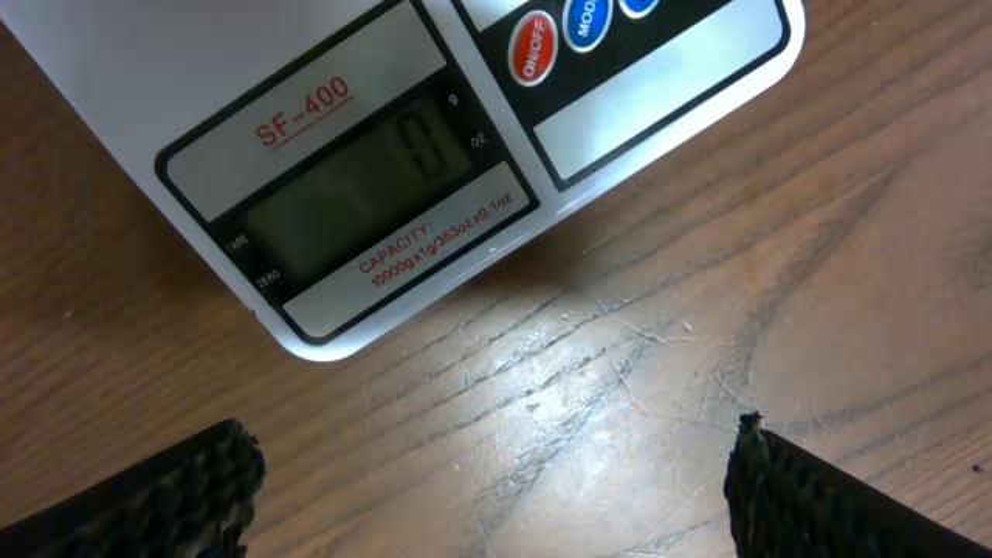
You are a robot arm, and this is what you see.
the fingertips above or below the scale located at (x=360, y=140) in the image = below
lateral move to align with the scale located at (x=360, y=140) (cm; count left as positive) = +3.0
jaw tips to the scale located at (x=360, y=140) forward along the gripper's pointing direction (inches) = 1.8
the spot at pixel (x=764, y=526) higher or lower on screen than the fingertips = lower
